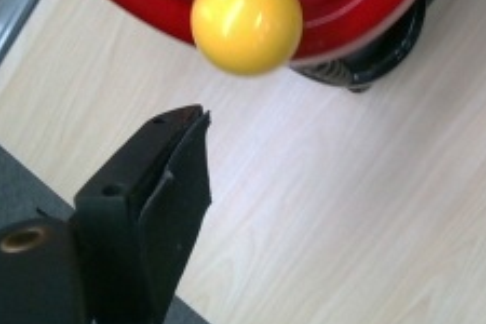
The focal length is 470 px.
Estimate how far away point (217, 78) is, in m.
0.490
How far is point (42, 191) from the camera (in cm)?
122.6
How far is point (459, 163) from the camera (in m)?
0.453
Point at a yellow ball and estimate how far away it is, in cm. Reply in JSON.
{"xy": [247, 18], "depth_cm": 12.4}
